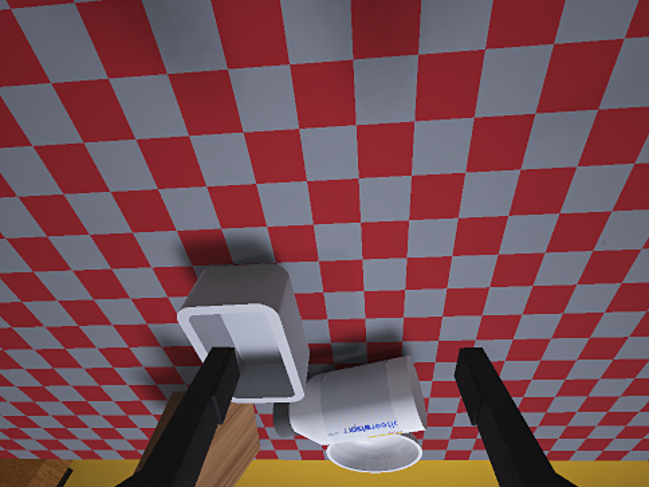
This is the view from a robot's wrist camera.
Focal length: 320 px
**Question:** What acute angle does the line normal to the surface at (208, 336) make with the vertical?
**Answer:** 90°

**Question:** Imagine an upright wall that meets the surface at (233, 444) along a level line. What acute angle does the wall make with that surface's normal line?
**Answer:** 62°

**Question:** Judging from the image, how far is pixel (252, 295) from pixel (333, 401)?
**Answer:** 10.4 cm

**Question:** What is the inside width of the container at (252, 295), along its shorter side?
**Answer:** 4.5 cm

